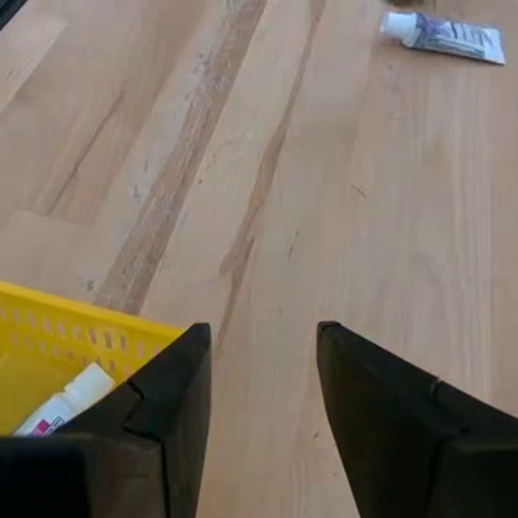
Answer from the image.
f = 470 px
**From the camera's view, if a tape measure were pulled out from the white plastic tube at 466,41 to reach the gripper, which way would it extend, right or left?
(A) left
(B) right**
(A)

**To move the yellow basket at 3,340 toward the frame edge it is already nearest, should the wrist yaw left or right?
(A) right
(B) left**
(A)

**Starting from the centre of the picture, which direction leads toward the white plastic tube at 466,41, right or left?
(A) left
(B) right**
(B)

